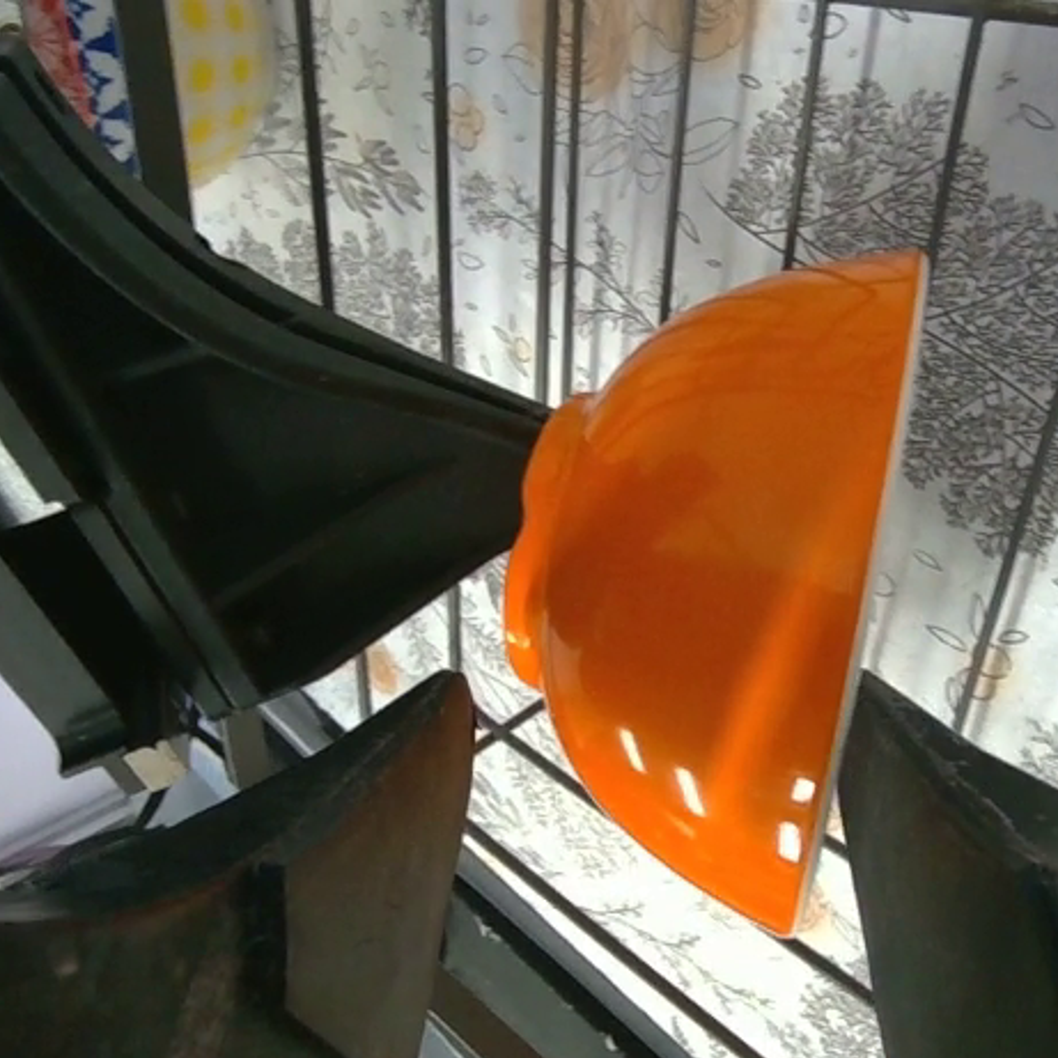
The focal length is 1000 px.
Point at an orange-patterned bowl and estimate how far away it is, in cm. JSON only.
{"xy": [710, 469], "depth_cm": 13.0}
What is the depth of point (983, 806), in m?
0.089
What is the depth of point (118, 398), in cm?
14.2
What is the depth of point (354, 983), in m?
0.090
